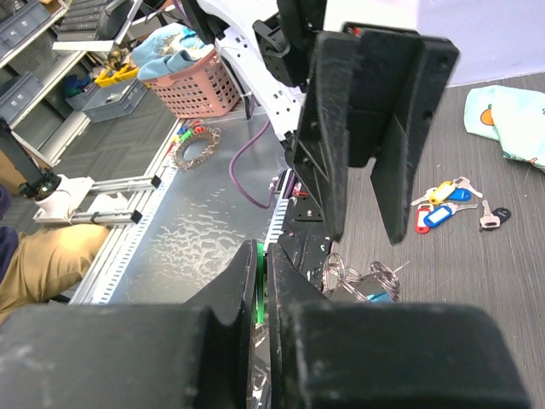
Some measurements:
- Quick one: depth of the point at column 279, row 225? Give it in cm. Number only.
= 65.5
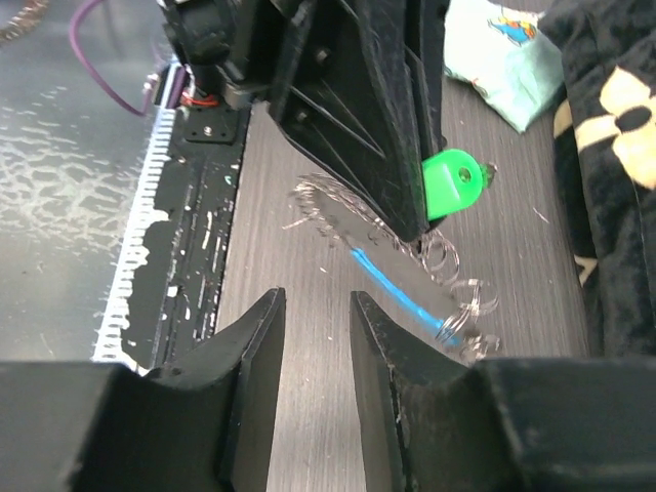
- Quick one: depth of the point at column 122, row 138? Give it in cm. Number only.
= 54.6
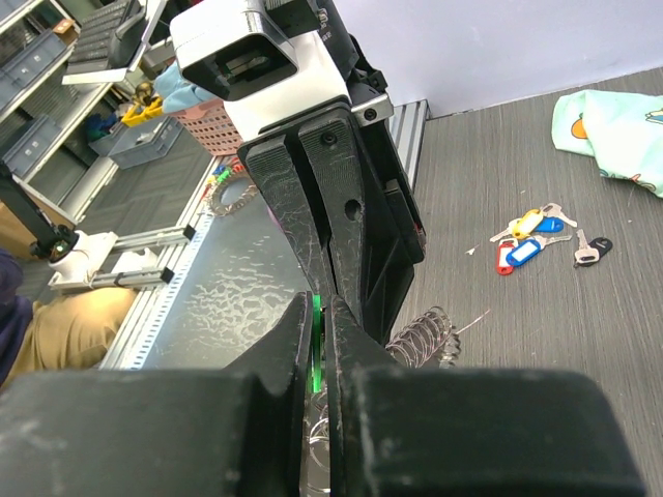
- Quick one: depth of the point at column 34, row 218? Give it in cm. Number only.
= 93.5
